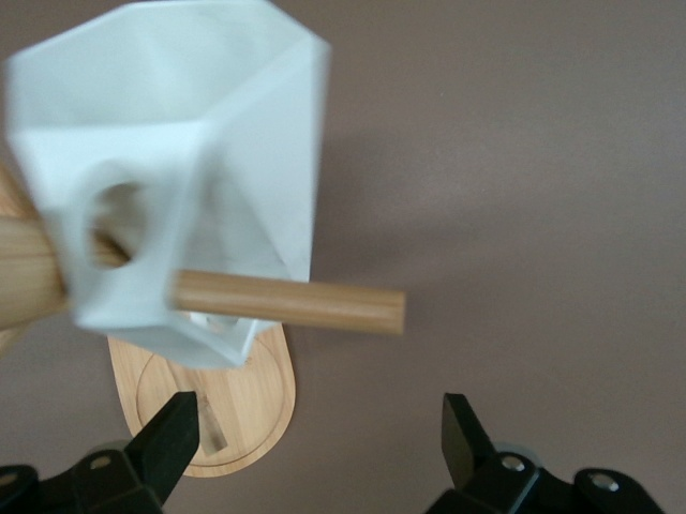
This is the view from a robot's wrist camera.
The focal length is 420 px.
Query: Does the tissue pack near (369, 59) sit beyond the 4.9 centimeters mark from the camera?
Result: There isn't a tissue pack in this view.
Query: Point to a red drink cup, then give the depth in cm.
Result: I can't see the red drink cup here.
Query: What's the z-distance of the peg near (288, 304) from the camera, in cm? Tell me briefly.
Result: The camera is 9.5 centimeters from the peg near (288, 304).
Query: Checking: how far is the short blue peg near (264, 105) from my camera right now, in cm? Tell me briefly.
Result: This photo doesn't show any short blue peg.
